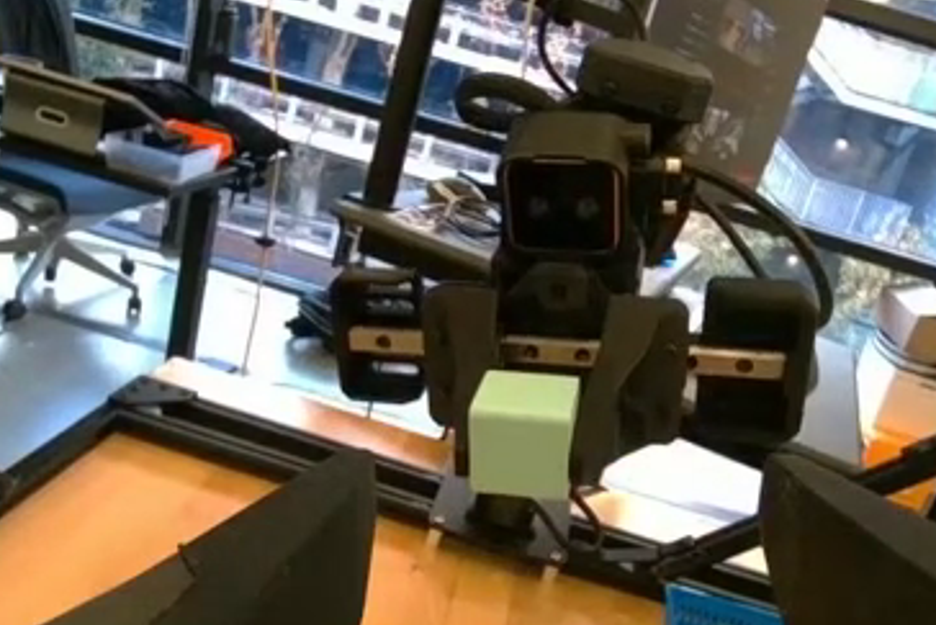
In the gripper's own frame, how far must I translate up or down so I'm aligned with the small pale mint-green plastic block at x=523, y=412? Down 5.0cm.
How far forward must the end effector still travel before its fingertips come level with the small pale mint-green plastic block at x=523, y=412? 13.7cm.
